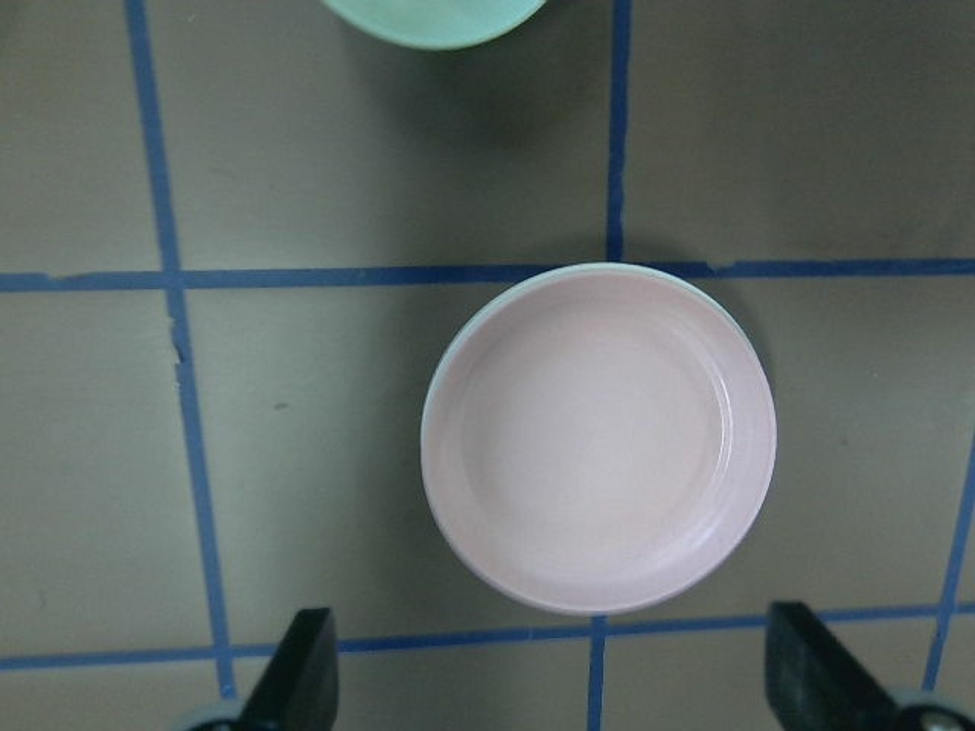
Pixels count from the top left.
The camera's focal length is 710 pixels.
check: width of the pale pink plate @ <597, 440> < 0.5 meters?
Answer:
Yep.
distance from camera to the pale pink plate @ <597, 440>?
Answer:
Approx. 422 millimeters.
